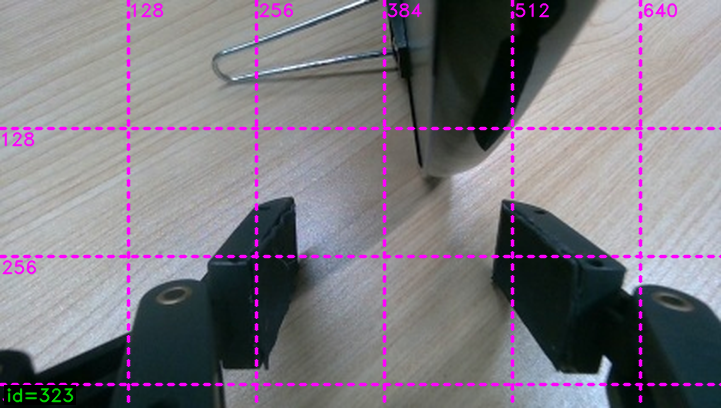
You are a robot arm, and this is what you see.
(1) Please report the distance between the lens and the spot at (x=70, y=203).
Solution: 0.118 m
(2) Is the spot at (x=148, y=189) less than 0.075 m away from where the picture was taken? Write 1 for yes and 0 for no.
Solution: 0
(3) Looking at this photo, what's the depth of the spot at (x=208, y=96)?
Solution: 0.143 m
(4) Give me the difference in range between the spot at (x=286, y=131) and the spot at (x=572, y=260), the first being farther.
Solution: 0.068 m
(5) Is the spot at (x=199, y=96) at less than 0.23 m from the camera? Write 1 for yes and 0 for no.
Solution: 1
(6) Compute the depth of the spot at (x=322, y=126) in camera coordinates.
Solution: 0.135 m
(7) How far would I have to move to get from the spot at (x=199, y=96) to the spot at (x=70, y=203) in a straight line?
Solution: 0.058 m
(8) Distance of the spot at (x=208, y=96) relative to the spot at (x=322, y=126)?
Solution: 0.048 m
